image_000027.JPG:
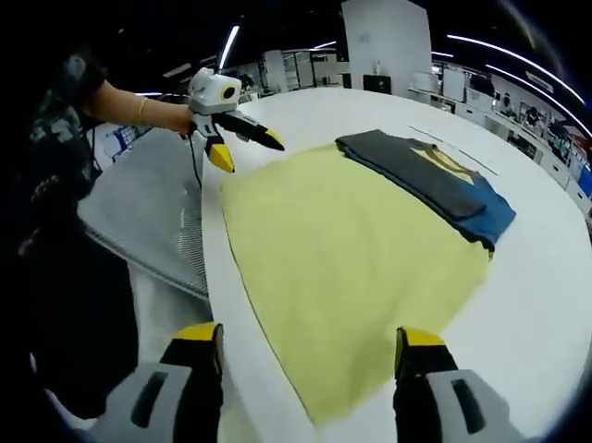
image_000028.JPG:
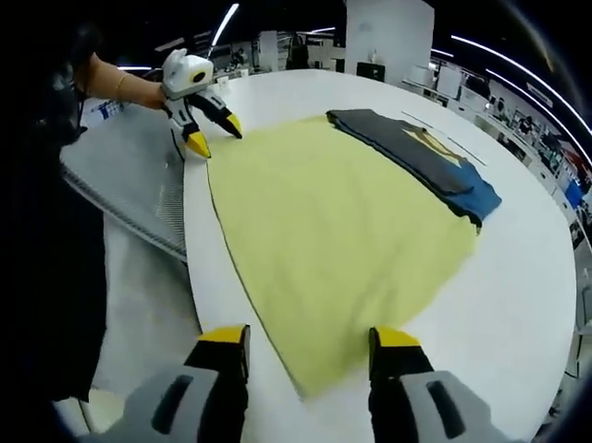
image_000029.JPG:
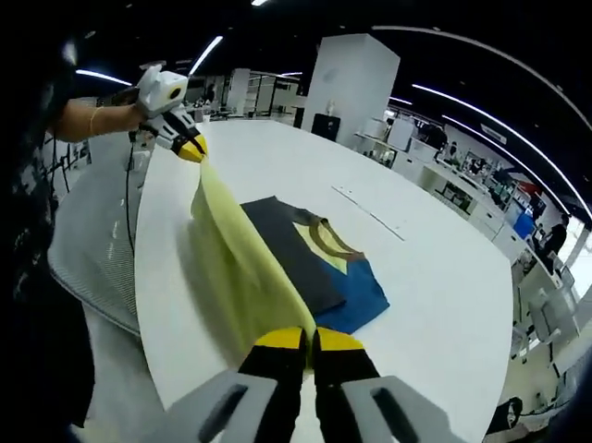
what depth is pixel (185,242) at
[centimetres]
30.6
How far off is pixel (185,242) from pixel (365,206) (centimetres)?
47.0
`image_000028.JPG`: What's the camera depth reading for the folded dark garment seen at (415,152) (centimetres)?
25.8
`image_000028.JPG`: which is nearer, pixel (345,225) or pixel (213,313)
pixel (213,313)
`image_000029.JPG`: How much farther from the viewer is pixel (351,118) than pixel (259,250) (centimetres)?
227.6
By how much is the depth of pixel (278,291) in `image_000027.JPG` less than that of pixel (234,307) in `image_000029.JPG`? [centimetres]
4.4
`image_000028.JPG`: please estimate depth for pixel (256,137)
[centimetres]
28.5
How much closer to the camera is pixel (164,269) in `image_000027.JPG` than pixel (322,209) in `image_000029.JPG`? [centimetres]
32.4
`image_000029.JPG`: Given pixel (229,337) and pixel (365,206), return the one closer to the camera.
pixel (229,337)
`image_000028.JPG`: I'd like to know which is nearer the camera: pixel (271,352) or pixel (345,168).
pixel (271,352)
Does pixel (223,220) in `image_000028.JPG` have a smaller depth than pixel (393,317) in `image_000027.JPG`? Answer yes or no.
No
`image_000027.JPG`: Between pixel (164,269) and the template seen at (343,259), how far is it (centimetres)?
18.0
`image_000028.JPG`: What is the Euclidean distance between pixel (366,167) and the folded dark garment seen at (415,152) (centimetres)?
11.7
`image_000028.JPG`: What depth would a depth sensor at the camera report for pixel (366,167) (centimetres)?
22.6
